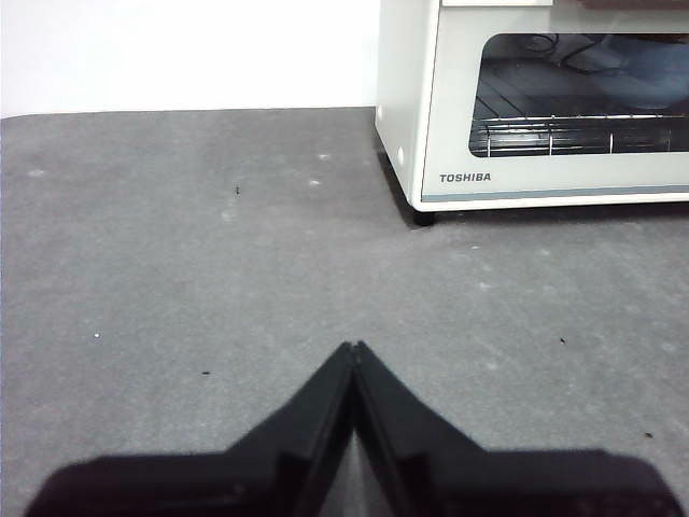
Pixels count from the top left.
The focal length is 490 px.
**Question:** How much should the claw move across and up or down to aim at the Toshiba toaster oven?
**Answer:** 3.5 in to the right and 2.5 in up.

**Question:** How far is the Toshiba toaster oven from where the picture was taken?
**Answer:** Approx. 13.9 in.

